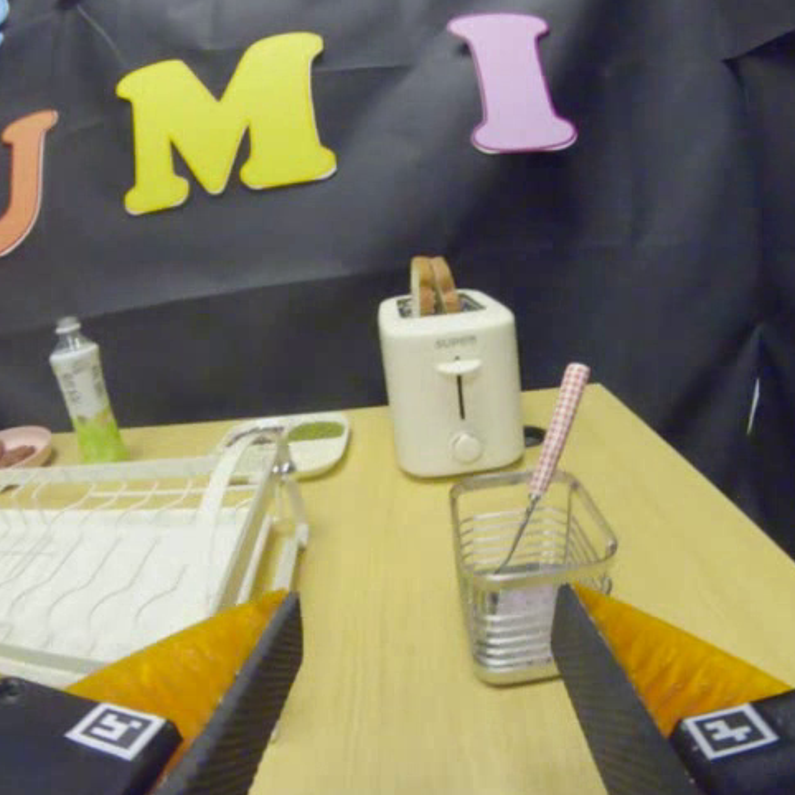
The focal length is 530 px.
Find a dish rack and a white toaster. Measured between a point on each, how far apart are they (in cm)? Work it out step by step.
Dish rack: at (43, 566), depth ≈ 33.3 cm
White toaster: at (454, 376), depth ≈ 46.8 cm
Offset across the image ≈ 39.4 cm
Depth offset = 46.8 − 33.3 = 13.5 cm
Straight-line distance = √(offset across the image² + depth offset²) = √(39.4² + 13.5²) = 41.6 cm
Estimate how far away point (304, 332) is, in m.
0.770
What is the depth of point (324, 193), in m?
0.708
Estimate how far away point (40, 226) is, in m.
0.653
